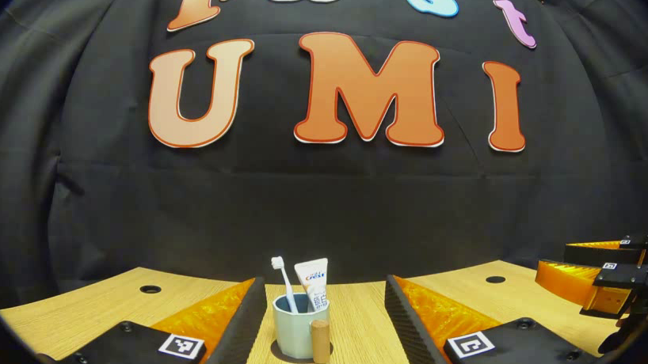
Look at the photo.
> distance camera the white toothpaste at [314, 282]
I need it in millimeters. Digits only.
331
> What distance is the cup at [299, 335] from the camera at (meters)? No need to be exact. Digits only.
0.30
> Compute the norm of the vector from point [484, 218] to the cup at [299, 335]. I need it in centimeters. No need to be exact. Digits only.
62
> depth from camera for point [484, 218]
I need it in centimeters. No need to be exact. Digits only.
64
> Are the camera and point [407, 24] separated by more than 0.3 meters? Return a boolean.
True
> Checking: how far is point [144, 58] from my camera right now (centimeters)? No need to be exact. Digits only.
56
